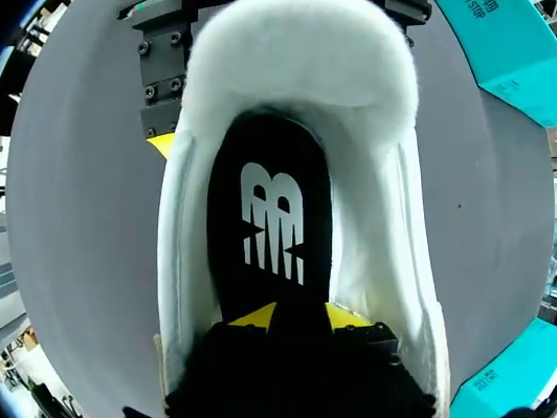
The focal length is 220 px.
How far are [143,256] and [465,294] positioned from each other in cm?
29.2

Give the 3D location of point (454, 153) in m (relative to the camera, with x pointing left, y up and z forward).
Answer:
(-0.154, 0.053, 0.145)

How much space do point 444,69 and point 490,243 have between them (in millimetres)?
192

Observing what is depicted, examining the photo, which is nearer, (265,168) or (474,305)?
(265,168)

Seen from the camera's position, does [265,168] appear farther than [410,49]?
No

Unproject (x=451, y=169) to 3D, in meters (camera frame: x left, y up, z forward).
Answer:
(-0.148, 0.038, 0.145)

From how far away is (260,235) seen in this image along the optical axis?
0.320 feet

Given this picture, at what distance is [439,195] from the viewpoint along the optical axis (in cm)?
14.5

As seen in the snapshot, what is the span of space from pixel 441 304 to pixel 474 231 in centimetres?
7.9

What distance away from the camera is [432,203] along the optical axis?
0.145 meters

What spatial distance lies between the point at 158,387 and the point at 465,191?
0.348 metres

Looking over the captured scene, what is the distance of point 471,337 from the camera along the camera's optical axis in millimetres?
156

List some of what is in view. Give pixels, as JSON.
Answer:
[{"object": "black insole", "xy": [271, 227]}]

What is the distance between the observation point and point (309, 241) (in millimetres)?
102

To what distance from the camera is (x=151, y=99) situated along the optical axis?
70mm

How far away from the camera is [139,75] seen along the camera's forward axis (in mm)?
129

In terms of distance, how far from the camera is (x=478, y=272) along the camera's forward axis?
0.152m
